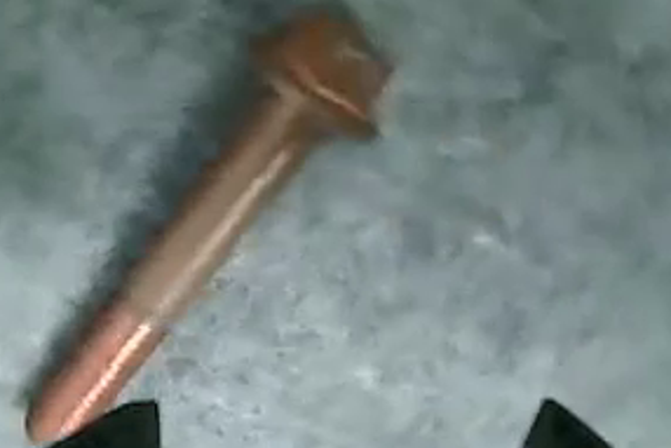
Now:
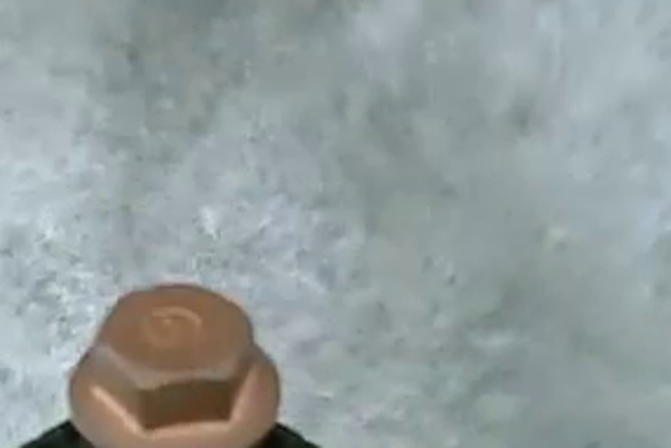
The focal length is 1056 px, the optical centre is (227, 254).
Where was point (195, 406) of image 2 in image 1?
moved
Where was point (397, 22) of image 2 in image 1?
out of view
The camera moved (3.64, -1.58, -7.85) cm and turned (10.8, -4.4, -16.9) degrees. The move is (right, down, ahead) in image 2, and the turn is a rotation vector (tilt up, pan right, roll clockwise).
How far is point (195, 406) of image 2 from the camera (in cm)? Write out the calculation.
In image 1: it moved, so can't triangulate
Depth ~ 11.3 cm
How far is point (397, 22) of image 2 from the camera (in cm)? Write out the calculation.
In image 1: out of view, so can't triangulate
Depth ~ 19.8 cm
